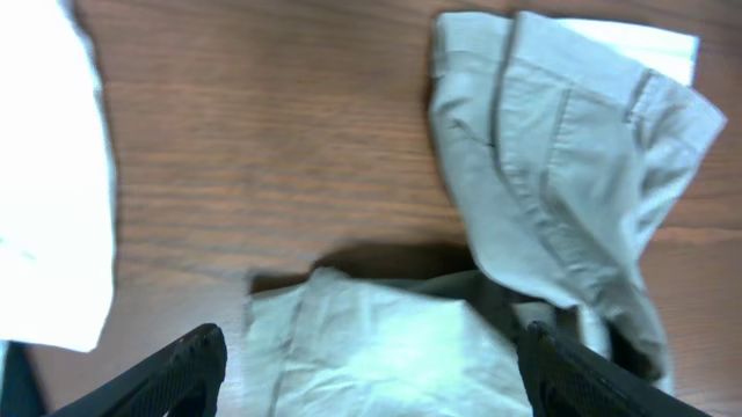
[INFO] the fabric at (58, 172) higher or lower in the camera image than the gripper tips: higher
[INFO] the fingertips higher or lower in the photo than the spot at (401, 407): higher
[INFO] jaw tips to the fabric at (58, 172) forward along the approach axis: 6.0 inches
